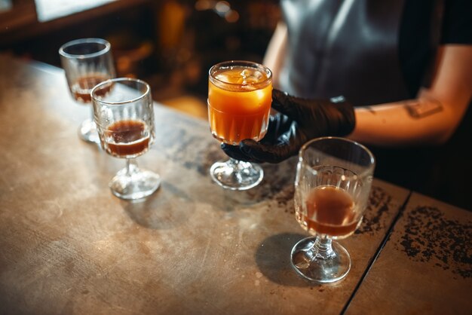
distance camera the drinking glass at <329, 203>
a) 26.4 in
b) 149.6 in
c) 83.9 in
d) 47.1 in

a)

what depth is the cocktail glass with orange drink at <238, 117> at
a) 29.8 in
b) 15.7 in

a)

Camera distance of the spot at pixel <96, 75>?
a) 35.6 in
b) 77.9 in

a)

Say how much deeper the tall glass with dark liquid at <87, 74> sits than the spot at pixel <246, 148>.
a) 5.8 in
b) 12.3 in
c) 2.8 in
d) 25.8 in

a)

